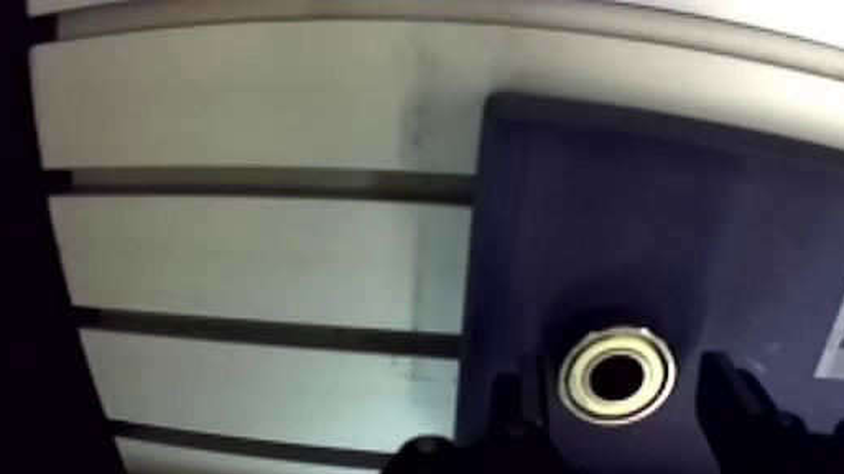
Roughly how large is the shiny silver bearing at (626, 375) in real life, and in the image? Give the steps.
True span ≈ 3.4 cm
Endpoints: (558, 375), (675, 375)
Span in the image = 675 − 558 = 117 px
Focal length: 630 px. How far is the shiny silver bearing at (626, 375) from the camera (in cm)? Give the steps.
Distance from the camera = focal length × true span / span in the image = 630 × 3.4 / 117 = 18.3 cm
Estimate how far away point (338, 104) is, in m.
0.15
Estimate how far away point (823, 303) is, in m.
0.18
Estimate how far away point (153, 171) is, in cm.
16.5
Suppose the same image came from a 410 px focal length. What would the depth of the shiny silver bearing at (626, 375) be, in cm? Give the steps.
Distance from the camera = focal length × true span / span in the image = 410 × 3.4 / 117 = 11.9 cm
